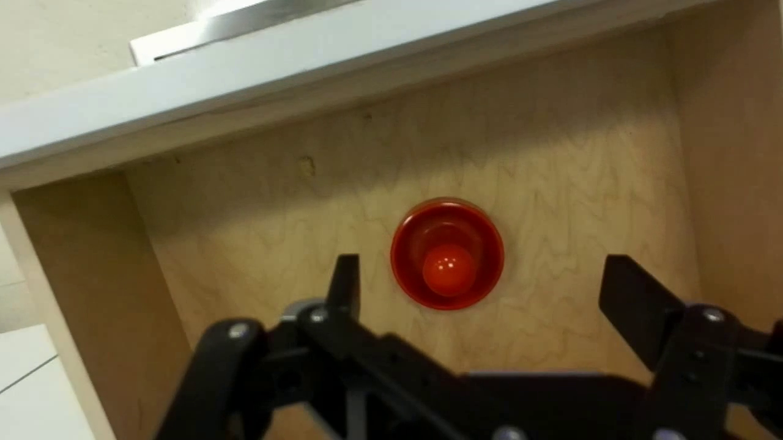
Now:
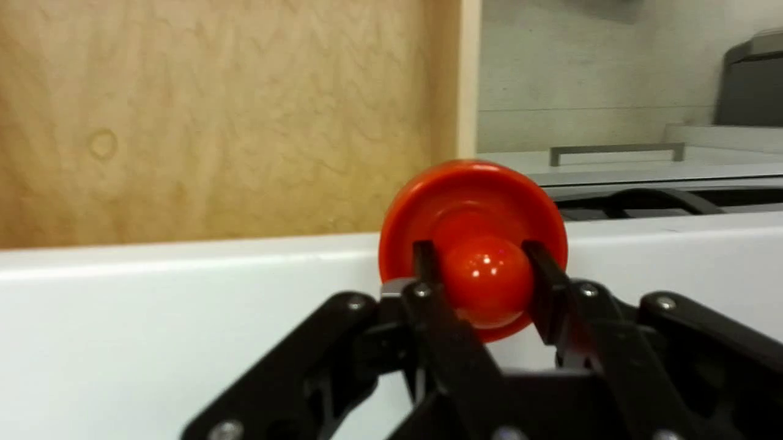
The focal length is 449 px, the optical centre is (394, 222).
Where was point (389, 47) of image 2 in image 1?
[636, 190]
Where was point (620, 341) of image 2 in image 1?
on the gripper
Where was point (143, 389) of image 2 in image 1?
out of view
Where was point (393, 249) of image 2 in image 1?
moved
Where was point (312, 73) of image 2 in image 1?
[545, 239]
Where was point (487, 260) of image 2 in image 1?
moved
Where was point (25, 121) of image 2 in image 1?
hidden
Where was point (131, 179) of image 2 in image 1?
hidden
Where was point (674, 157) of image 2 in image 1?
out of view
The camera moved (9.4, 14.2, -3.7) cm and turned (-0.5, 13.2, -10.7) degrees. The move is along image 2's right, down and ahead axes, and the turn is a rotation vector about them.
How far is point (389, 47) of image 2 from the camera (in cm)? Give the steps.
Same point in image 1: (636, 190)
Lens distortion: small
Corrected for the turn = (636, 190) rotated by (0.5, -13.2, 10.7) degrees = (518, 221)
Shift in y = 221 − 47 = 174 px
Pixels from centre = 221 − 222 = -1 px
Depth = (focal length × move down − pixels from centre × move ahead) / shift = (449 × 14.2 − (-1) × (-3.7)) / 174 = (6375.8 − 3.7) / 174 = 6372.1 / 174 = 36.6 cm
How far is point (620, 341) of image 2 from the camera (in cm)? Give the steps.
Same point in image 1: it moves with the camera, so can't triangulate
Depth by eye ≈ 9.7 cm
